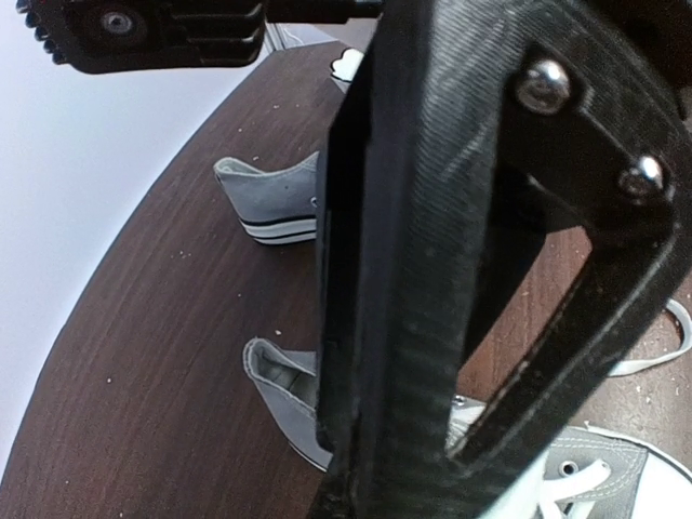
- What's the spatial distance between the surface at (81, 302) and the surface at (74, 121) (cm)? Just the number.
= 22.3
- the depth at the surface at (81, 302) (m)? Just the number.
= 0.343
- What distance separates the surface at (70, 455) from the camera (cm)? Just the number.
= 23.5
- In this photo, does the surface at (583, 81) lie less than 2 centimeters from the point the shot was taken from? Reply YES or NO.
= NO
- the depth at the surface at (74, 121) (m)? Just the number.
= 0.331
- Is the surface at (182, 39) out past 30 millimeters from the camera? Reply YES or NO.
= YES
